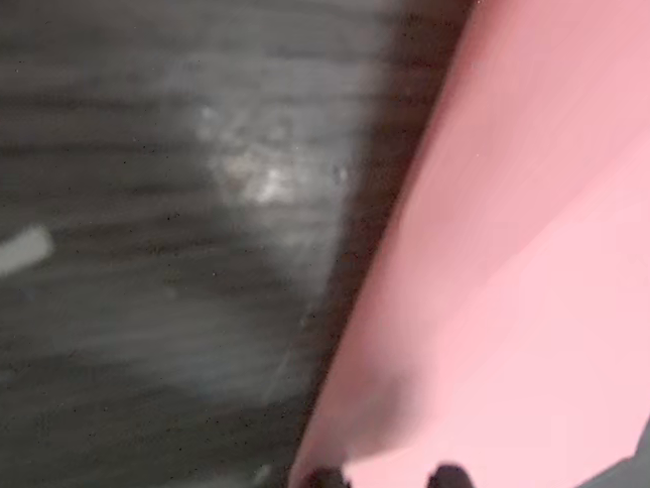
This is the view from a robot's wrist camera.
As far as I can tell, the spot at (141, 444) is 3.1 inches from the camera.
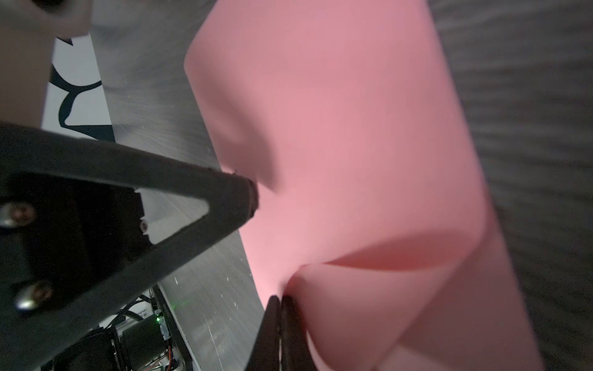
As far as I can tell, the spot at (64, 292) is 2.5 inches from the camera.
